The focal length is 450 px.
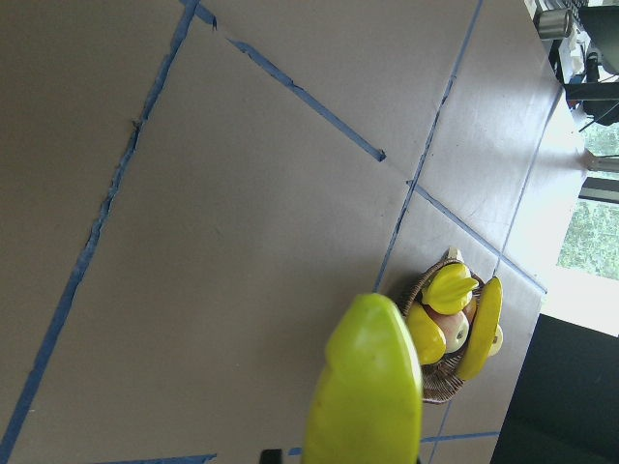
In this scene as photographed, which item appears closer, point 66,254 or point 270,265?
point 66,254

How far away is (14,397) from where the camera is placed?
13.03 inches

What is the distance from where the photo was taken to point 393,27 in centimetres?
54.7

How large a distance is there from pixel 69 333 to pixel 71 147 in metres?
0.143

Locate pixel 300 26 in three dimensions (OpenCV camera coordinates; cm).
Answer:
(-1.0, -20.7, 44.8)

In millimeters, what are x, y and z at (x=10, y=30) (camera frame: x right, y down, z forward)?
(-191, -130, 284)

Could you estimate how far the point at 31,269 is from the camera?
0.322 m

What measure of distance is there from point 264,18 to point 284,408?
17.11 inches

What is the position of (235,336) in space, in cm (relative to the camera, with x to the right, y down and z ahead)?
(-7.8, 10.7, 47.1)

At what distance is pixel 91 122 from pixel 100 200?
0.192 feet

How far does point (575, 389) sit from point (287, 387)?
177.0cm

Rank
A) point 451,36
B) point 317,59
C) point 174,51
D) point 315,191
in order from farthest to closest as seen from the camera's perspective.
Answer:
point 451,36, point 315,191, point 317,59, point 174,51

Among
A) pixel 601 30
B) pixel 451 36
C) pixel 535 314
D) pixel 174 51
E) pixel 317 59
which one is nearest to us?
pixel 174 51

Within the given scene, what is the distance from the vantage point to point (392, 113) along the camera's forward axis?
0.582 meters

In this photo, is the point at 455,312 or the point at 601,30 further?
the point at 601,30

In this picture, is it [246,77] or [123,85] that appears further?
[246,77]

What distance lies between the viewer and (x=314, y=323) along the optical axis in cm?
55.9

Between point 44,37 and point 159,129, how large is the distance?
99mm

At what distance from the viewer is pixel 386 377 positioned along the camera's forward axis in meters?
0.124

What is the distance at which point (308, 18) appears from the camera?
0.452 m

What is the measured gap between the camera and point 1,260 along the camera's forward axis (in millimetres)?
307

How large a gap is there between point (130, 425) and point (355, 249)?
324mm

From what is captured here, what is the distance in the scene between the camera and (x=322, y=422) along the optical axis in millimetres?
131
